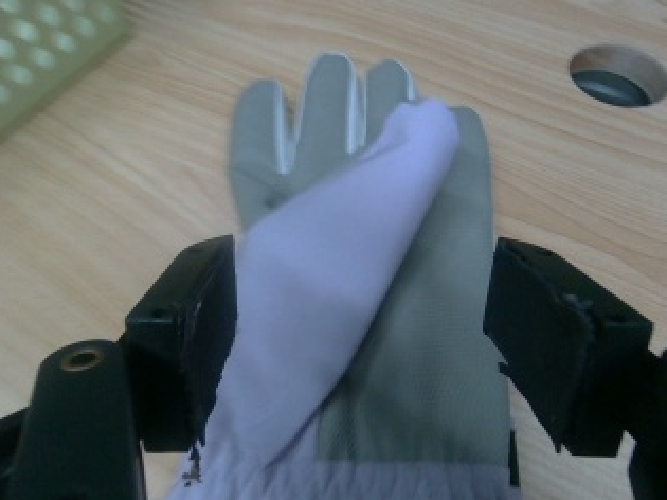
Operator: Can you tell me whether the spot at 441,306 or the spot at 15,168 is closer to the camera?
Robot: The spot at 441,306.
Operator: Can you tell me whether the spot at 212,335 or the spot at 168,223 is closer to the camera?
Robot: The spot at 212,335.
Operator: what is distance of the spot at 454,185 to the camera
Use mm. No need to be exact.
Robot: Approx. 201 mm.
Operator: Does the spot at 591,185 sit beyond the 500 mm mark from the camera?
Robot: No.
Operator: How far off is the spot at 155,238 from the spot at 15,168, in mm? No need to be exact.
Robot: Approx. 90 mm.
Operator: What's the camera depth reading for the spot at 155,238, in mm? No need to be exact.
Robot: Approx. 202 mm.
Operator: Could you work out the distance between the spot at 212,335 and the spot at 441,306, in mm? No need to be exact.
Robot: Approx. 105 mm.
